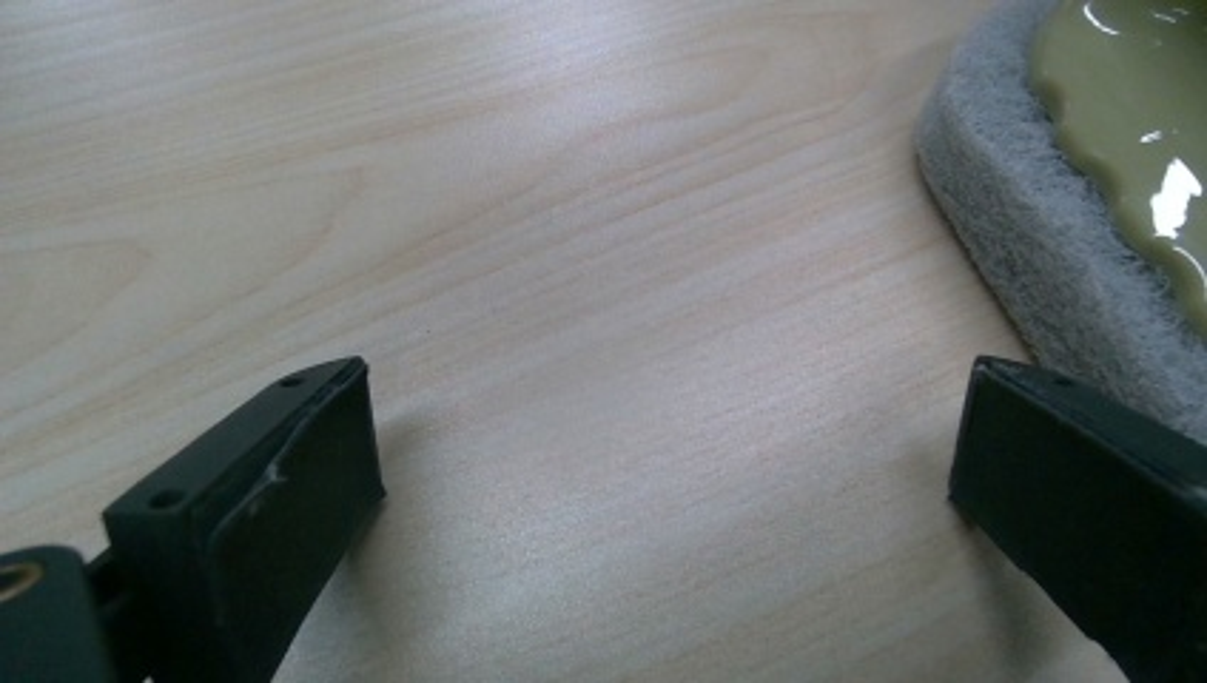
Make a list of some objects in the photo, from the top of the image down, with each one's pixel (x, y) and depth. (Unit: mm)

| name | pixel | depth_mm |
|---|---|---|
| olive green plate | [1123, 86] | 102 |
| gray sponge | [1031, 223] | 101 |

